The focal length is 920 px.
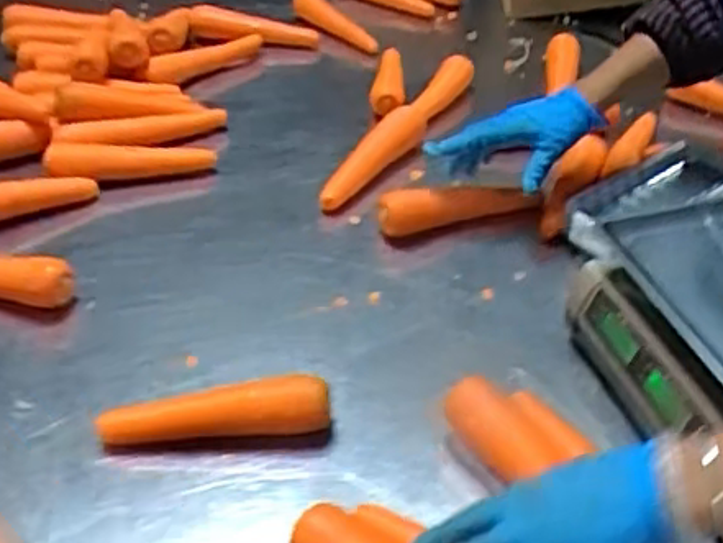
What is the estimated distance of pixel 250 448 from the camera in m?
0.747

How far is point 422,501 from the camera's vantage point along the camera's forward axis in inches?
27.52

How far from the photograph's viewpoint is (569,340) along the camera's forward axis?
2.717 ft

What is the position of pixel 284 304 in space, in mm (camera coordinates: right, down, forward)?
(-71, 31, 888)

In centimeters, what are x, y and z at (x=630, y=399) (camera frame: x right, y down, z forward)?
(22.0, 10.5, 73.4)

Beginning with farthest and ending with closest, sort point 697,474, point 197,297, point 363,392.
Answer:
point 197,297 > point 363,392 > point 697,474

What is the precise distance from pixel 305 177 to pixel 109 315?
27.2 cm

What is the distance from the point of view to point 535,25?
139.7 centimetres

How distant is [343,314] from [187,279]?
16.0 cm

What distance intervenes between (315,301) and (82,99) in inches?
14.86

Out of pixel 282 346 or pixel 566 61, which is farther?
pixel 566 61

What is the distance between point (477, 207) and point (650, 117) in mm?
291

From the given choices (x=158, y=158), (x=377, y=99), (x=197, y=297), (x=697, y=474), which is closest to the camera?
(x=697, y=474)

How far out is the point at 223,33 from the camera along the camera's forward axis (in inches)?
48.89

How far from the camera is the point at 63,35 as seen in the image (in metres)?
1.204

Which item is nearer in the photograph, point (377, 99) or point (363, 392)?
point (363, 392)

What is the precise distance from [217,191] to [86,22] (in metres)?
0.333

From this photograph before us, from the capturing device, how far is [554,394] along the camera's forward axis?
0.776m

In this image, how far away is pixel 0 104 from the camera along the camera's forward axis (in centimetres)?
109.8

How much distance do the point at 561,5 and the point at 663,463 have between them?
41.69 inches

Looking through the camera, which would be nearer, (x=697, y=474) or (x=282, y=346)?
(x=697, y=474)

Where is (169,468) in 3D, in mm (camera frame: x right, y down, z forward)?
(-147, 153, 746)

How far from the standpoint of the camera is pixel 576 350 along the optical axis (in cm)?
81.9
